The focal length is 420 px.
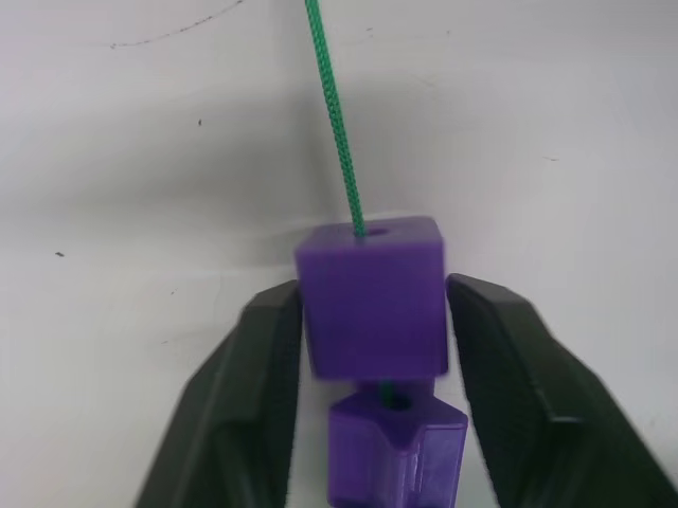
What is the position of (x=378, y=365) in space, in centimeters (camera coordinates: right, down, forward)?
(0.9, 2.4, 9.0)

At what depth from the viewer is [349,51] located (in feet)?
0.309

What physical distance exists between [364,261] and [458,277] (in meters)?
0.026

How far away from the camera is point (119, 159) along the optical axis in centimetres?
10.6

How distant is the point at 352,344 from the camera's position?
0.089 meters

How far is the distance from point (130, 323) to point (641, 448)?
0.120 m

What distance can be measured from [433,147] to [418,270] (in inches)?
1.35

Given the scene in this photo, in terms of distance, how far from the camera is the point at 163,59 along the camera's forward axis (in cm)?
9.8

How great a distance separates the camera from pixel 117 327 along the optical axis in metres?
0.121

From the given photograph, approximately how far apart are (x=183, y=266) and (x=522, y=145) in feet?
0.302

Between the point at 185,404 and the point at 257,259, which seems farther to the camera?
the point at 257,259

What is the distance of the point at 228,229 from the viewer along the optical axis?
0.360ft

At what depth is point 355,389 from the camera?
0.364 ft

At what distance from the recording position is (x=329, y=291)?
0.086 m

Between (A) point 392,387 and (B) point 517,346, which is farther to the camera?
(A) point 392,387

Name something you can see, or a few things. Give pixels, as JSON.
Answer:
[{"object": "lace", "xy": [336, 126]}]

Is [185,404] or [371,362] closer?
[185,404]

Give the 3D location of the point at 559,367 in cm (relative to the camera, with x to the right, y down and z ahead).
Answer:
(3.4, 1.8, 6.3)
